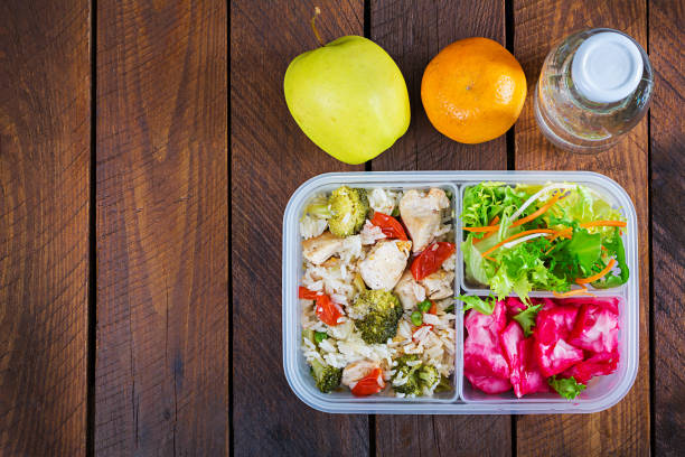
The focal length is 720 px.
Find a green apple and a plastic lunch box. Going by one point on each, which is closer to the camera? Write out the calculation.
Green apple: at (348, 99), depth ~ 41.2 cm
Plastic lunch box: at (463, 390), depth ~ 45.4 cm
Comparison: 41.2 < 45.4
Closer to the camera: green apple
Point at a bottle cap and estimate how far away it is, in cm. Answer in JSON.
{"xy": [607, 67], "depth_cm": 39.9}
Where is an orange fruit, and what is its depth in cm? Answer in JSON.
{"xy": [474, 90], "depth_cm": 41.4}
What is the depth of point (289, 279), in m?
0.45
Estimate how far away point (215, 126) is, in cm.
47.5
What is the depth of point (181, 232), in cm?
47.6
